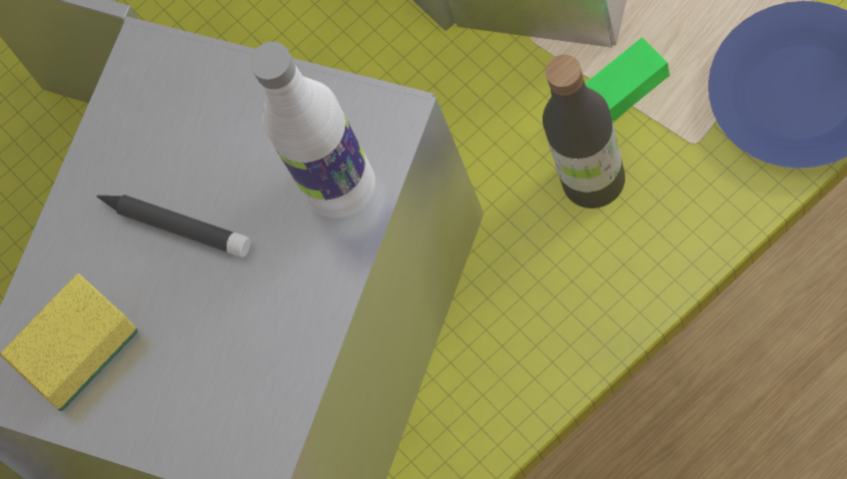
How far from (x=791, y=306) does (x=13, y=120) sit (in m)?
1.119

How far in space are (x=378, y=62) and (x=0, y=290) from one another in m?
0.428

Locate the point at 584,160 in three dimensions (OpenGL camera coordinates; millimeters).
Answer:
(142, 70, -1878)

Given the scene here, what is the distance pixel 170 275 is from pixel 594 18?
497 millimetres

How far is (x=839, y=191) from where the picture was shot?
282.2 centimetres

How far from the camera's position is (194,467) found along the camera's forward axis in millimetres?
1685

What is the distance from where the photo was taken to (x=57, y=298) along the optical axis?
5.641 ft

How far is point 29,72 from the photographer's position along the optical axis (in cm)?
209.7

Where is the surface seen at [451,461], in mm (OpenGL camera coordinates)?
(26, -200, -1915)

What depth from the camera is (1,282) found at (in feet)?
6.776

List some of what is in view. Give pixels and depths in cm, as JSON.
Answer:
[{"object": "bottle", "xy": [581, 137], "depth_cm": 184.5}, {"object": "block", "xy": [629, 77], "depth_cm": 198.9}]

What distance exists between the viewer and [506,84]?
2045 mm

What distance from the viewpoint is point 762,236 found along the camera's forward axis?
194.0 centimetres

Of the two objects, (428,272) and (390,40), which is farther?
(390,40)

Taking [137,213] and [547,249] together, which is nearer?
[137,213]

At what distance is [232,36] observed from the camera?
6.956 feet

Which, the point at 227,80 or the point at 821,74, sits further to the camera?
the point at 821,74

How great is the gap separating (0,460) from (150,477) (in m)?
0.196
